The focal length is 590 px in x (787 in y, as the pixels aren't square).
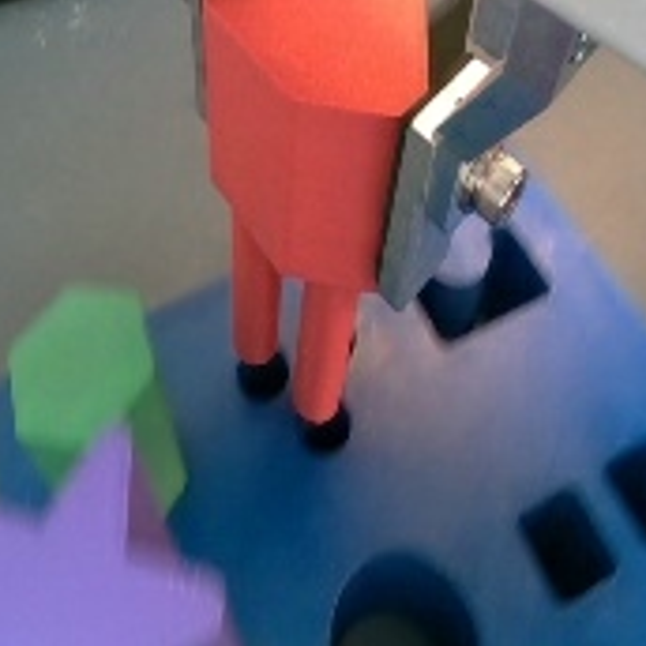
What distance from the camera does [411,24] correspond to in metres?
0.13

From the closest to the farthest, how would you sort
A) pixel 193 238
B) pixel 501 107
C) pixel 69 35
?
1. pixel 501 107
2. pixel 193 238
3. pixel 69 35

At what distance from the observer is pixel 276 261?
13.8 cm

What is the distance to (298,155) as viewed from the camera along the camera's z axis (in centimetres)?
11.9

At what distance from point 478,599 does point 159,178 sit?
0.779 ft

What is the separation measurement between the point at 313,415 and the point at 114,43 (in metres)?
0.29

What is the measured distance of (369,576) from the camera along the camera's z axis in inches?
7.56

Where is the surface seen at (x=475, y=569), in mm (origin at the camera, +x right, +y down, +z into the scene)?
(45, 55, 183)

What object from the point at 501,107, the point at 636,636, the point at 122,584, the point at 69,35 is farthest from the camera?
the point at 69,35

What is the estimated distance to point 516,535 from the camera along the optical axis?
0.615 feet

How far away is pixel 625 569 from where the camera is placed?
0.602 ft

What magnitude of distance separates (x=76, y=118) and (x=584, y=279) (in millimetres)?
291

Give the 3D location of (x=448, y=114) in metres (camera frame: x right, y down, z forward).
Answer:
(0.022, -0.028, 0.106)

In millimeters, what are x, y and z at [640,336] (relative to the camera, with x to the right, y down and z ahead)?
(114, 3, 221)

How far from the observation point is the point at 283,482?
0.19m

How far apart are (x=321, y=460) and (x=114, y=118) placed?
0.24 m

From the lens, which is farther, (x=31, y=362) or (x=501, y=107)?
(x=31, y=362)

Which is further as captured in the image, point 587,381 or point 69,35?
point 69,35

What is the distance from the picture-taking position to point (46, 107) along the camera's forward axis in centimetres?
35.6

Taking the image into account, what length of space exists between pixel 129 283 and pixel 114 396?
15.4cm

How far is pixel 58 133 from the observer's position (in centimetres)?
34.5

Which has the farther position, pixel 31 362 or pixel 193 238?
pixel 193 238

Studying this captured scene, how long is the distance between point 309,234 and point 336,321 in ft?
0.13
